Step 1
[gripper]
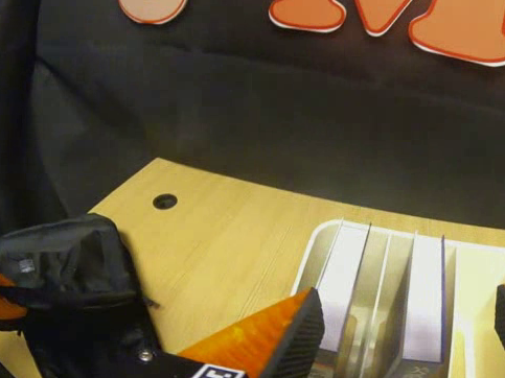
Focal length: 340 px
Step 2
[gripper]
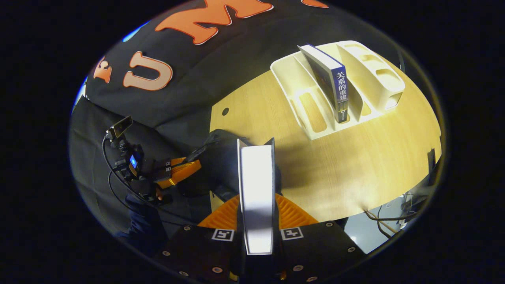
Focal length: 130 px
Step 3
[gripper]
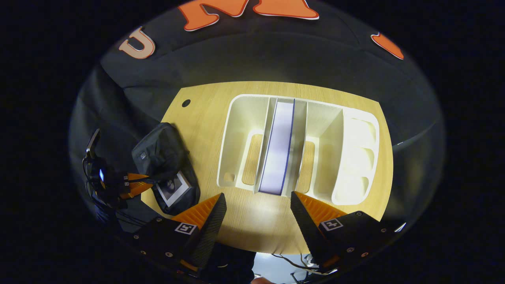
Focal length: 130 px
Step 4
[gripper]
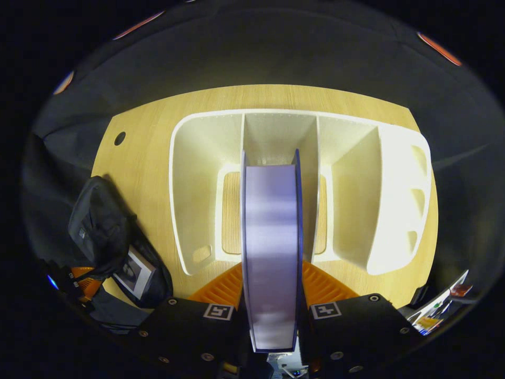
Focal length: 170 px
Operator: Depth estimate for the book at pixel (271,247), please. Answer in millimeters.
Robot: Approximately 99 millimeters
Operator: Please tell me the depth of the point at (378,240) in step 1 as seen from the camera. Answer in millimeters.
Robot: Approximately 369 millimeters
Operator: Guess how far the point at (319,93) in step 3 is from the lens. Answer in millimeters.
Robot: Approximately 429 millimeters
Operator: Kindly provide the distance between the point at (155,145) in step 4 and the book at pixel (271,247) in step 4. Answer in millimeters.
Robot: Approximately 434 millimeters
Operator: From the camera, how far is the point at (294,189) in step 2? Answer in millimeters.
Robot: Approximately 370 millimeters
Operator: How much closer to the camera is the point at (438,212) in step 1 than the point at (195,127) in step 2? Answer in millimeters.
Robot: 379 millimeters
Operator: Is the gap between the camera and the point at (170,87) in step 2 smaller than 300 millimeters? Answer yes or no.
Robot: No
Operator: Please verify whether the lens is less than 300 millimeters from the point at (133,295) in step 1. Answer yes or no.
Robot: No
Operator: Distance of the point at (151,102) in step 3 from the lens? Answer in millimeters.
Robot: Approximately 656 millimeters
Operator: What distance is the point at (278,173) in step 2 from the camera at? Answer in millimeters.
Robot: Approximately 407 millimeters
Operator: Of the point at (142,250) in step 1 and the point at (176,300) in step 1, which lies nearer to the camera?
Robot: The point at (176,300) in step 1
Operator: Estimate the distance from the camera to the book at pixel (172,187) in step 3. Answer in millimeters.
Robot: Approximately 367 millimeters
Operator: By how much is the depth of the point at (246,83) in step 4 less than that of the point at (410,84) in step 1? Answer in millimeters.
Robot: 68 millimeters
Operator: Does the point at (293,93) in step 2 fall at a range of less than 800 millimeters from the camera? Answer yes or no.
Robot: Yes
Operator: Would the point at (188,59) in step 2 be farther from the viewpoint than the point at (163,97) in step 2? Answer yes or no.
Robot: No
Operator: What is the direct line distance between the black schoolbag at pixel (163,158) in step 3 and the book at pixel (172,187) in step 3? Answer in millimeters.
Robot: Approximately 130 millimeters
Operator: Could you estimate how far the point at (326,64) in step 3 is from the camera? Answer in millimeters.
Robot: Approximately 277 millimeters
